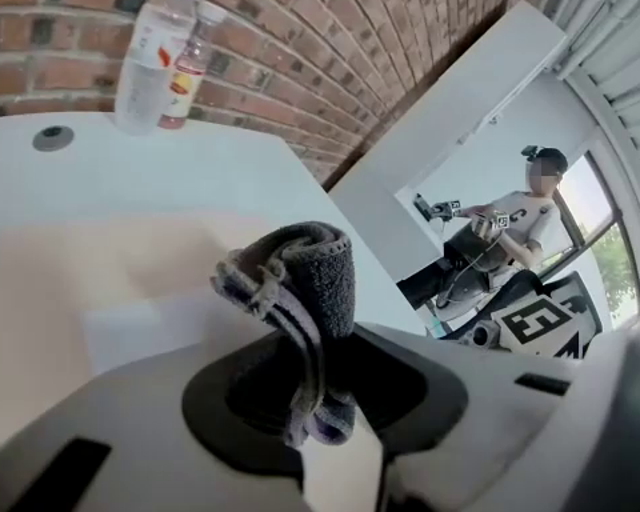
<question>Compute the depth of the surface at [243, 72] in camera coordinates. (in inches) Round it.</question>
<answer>~11 inches</answer>
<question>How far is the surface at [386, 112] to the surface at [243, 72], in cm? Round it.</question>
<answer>~73 centimetres</answer>
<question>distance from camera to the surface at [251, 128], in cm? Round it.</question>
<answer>~43 centimetres</answer>
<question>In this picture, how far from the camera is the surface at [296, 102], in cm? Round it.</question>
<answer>~44 centimetres</answer>
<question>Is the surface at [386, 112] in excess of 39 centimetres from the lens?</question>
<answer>yes</answer>
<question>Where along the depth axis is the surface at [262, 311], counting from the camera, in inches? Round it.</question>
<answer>~3 inches</answer>
